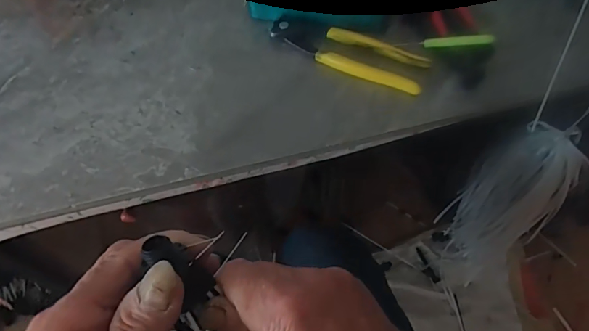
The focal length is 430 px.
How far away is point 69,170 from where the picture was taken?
0.368 m

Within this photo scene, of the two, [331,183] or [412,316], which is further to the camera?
[331,183]

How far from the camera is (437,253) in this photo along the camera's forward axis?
1.107 metres

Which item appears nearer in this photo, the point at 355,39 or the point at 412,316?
the point at 355,39

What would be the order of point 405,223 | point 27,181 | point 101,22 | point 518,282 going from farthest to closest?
point 405,223 > point 518,282 > point 101,22 > point 27,181

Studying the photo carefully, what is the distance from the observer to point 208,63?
431 mm

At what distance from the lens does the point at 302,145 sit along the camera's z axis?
0.372 meters

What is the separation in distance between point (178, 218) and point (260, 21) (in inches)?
28.62

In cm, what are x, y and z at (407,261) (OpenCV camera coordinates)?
(29.3, 24.9, 110.8)

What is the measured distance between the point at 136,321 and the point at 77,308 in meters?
0.027

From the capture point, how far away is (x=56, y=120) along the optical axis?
0.399 metres

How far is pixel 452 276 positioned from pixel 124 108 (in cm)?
92.2

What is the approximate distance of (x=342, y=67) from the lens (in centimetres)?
42.5

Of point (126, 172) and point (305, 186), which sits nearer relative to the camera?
point (126, 172)

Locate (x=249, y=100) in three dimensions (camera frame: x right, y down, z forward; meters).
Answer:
(-0.042, -0.061, 0.405)

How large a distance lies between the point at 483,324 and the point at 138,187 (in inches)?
37.12

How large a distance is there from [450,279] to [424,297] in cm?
8.0

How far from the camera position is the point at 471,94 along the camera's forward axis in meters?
0.413

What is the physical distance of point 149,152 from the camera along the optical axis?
1.235 feet

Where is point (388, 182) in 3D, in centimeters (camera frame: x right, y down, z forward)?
(26.4, 4.8, 120.1)

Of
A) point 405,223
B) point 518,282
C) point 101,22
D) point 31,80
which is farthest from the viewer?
point 405,223

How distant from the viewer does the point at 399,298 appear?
1072 millimetres

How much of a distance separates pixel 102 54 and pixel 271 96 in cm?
18.7
